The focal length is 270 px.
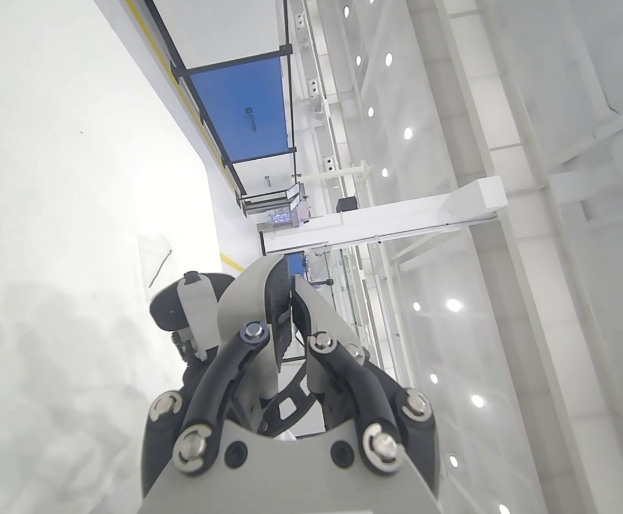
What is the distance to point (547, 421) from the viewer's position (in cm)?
240.9

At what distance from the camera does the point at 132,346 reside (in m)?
0.29

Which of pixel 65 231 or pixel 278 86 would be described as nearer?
pixel 65 231

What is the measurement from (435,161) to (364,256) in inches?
88.83

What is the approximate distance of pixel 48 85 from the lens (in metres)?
0.22

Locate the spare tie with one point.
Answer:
(158, 266)

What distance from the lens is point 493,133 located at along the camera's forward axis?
2578mm

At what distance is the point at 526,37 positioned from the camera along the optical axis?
233.5cm

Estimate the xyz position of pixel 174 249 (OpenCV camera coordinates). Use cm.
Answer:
(-24.9, -1.4, 44.7)

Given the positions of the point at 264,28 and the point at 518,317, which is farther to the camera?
the point at 518,317

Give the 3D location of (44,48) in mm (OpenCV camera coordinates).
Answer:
(-260, -206, 224)

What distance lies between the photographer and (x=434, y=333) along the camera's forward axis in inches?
152.42

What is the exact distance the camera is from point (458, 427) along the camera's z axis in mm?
3523

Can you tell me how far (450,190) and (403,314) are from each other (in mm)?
2311

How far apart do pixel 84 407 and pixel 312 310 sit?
0.831 ft

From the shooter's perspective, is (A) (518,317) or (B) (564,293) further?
(A) (518,317)

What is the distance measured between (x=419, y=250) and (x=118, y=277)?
4.18 m

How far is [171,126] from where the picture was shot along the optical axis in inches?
20.23
